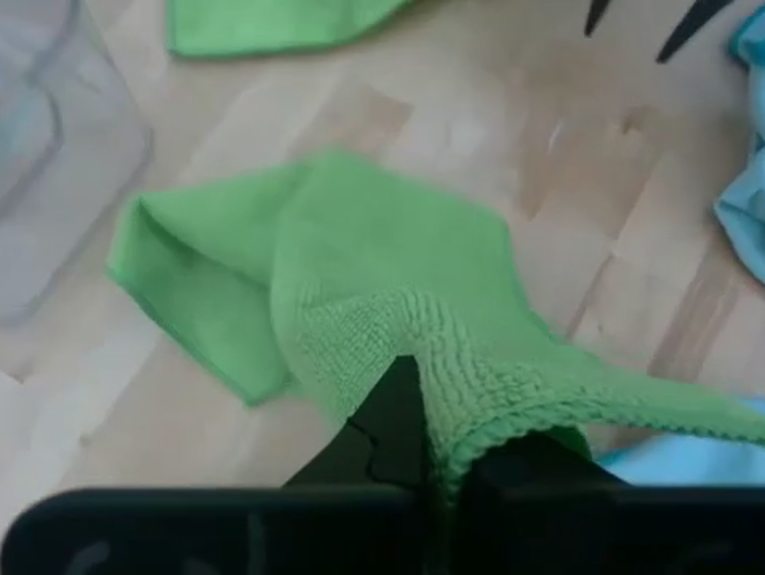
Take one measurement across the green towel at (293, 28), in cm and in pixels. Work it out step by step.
Real span ≈ 12.2 cm
Endpoints: (167, 28), (368, 28)
Span in the image = 368 − 167 = 201 px
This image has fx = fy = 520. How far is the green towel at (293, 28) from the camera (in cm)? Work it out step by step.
Depth = focal length × real span ÷ span in the image = 520 × 12.2 ÷ 201 = 31.6 cm
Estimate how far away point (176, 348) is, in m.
0.276
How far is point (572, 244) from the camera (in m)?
0.294
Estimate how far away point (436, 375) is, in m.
0.094
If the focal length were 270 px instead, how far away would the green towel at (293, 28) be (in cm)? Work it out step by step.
Depth = focal length × real span ÷ span in the image = 270 × 12.2 ÷ 201 = 16.4 cm
